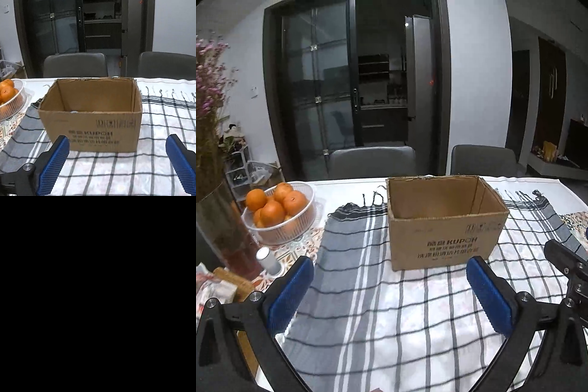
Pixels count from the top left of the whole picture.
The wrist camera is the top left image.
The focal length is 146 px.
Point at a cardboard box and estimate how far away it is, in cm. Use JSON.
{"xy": [91, 121], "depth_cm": 29.9}
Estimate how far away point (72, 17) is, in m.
1.372
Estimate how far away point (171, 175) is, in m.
0.310
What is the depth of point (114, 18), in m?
3.080
